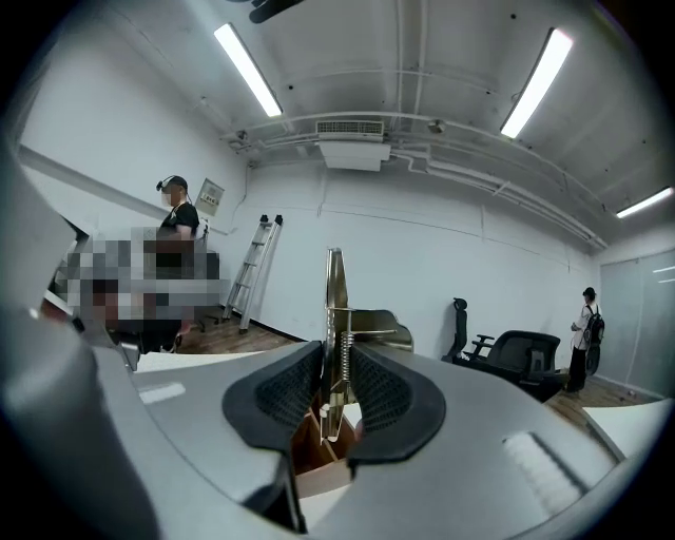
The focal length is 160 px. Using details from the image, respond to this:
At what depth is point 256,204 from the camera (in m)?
6.46

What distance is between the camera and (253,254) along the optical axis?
5.88m

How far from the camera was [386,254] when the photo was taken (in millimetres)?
5040

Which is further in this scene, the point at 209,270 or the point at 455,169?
the point at 209,270

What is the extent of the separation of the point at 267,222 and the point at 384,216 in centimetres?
457.6

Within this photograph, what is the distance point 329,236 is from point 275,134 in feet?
15.21

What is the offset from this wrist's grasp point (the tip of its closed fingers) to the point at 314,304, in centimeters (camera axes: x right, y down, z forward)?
(-68.3, 119.6, 517.6)

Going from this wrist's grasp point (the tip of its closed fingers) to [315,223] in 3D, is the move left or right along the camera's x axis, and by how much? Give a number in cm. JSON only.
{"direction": "left", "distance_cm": 70.8}

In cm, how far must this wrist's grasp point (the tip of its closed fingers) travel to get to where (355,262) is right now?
516.3

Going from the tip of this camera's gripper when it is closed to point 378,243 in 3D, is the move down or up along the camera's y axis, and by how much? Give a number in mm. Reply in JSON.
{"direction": "up", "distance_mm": 857}

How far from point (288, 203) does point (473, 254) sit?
7100mm

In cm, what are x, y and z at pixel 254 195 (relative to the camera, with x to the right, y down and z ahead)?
(-371.7, -331.5, 657.2)

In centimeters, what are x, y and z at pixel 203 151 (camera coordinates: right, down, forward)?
(-496.8, -436.6, 417.2)

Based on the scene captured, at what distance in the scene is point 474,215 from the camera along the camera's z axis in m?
4.50

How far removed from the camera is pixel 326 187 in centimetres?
589.4

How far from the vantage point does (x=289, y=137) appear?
4.83 m

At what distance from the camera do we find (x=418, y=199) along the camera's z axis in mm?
5056

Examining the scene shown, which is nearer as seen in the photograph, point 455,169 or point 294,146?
point 455,169

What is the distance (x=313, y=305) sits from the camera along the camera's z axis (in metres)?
5.29

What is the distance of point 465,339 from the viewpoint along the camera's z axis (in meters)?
3.60

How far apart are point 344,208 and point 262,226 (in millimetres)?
3346

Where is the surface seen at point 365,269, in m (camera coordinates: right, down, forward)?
(0.979, 0.069, 5.117)

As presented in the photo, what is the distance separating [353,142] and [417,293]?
16.489ft

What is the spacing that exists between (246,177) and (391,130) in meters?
6.62

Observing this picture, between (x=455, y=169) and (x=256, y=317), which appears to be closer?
(x=455, y=169)
